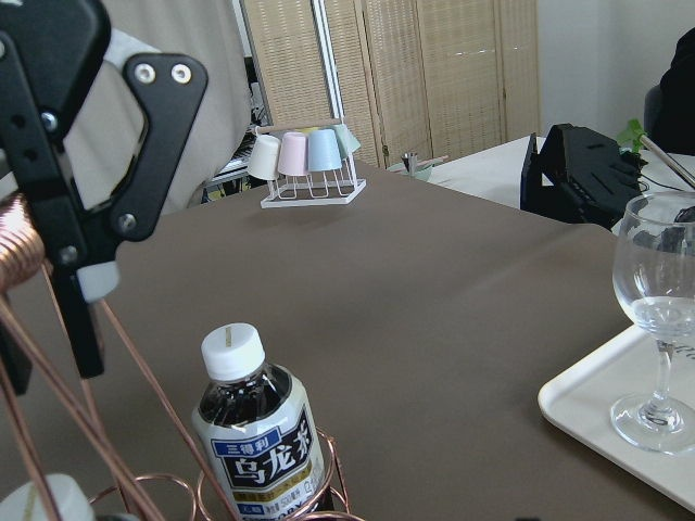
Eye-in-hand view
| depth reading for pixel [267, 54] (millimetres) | 1787 |
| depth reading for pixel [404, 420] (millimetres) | 485 |
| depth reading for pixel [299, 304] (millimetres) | 734 |
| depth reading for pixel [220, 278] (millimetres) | 869 |
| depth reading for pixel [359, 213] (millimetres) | 1038 |
